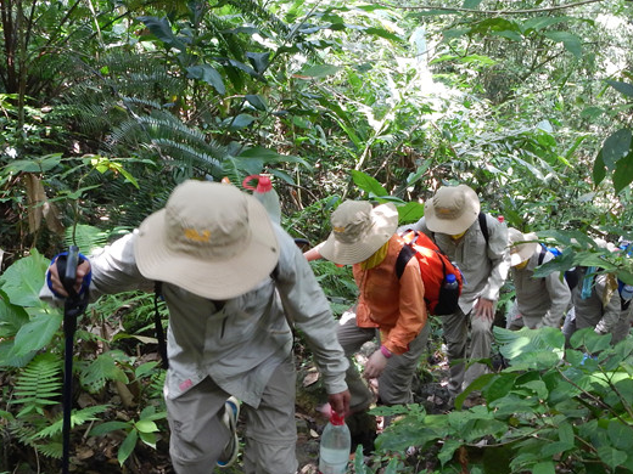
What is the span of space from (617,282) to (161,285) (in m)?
4.20

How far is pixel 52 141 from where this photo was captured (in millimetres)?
6644

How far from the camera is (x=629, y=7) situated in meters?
5.01

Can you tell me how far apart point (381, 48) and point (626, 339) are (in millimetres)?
7494

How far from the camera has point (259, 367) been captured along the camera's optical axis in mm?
3961

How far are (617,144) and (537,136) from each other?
737 cm

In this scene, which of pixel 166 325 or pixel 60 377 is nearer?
pixel 60 377

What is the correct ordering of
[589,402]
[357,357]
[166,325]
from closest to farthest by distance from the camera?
[589,402]
[166,325]
[357,357]

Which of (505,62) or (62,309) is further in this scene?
(505,62)

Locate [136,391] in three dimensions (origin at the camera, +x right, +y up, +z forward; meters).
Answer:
(-1.13, -0.99, 4.82)

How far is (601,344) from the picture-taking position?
3.08m

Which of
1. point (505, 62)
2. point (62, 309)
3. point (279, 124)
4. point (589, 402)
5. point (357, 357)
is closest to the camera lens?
point (589, 402)

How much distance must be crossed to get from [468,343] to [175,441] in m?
3.23

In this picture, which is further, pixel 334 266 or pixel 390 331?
pixel 334 266

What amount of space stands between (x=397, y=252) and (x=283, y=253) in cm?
174

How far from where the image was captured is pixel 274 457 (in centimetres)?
393

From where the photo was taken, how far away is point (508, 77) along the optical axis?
524 inches

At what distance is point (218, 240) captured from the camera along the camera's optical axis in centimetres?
335

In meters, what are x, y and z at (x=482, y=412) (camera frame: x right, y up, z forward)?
(0.74, -0.78, 3.23)

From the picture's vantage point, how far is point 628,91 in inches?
81.2

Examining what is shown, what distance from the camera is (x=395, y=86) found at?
9.30 m

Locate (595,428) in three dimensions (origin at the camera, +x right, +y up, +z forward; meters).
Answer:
(1.13, -0.78, 2.91)

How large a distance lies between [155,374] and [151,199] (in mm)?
1793
